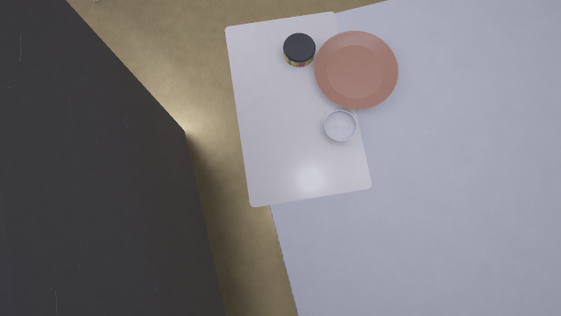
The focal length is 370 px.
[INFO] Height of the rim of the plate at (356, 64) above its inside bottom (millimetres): 13
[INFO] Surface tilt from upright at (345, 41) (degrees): 72
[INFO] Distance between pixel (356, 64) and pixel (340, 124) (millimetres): 172
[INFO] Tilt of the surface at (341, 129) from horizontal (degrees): 1
